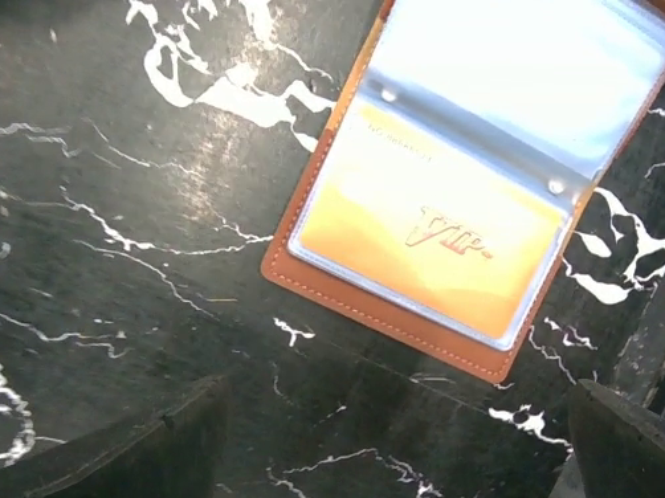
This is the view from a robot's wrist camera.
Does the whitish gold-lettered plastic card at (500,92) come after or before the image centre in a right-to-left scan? Before.
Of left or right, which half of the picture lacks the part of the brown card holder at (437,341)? Left.
